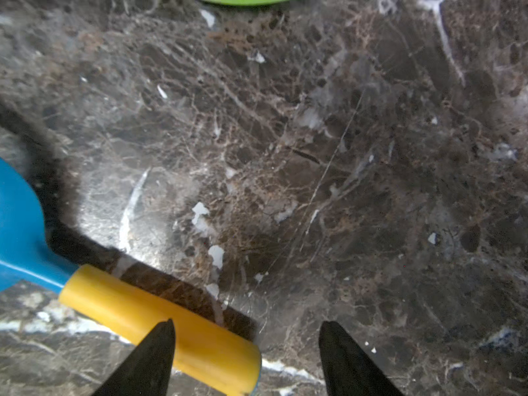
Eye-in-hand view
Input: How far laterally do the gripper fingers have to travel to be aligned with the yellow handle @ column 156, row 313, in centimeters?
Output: Left by 4.3 centimeters
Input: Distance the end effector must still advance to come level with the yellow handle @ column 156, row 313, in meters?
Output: About 0.011 meters
